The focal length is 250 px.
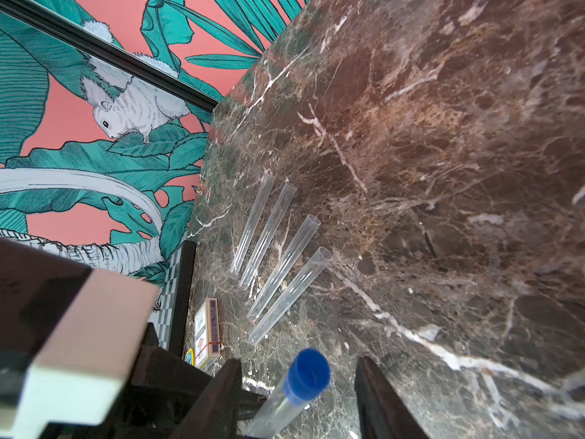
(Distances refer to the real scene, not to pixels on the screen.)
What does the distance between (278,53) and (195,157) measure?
413mm

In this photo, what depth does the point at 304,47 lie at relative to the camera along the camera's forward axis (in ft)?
1.135

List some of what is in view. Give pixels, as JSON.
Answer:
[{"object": "blue stopper", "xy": [308, 374]}]

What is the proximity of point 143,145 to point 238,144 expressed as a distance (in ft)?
1.080

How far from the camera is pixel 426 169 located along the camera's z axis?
0.550 feet

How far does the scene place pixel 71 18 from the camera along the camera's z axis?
1.755ft

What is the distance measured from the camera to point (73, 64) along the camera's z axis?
0.571 meters

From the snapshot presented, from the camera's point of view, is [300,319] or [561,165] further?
[300,319]

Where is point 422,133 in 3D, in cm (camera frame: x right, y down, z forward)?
(9.3, -5.7, 17.5)

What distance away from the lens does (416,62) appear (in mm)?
192

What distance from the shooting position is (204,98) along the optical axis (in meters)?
0.707

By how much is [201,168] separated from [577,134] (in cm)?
68.0

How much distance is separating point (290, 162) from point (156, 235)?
51.7 cm

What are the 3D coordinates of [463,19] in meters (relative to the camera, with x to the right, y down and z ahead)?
(0.116, -0.126, 0.169)

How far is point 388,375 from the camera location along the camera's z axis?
0.520 ft

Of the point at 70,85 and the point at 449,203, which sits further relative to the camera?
the point at 70,85

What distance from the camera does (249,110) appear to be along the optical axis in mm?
469
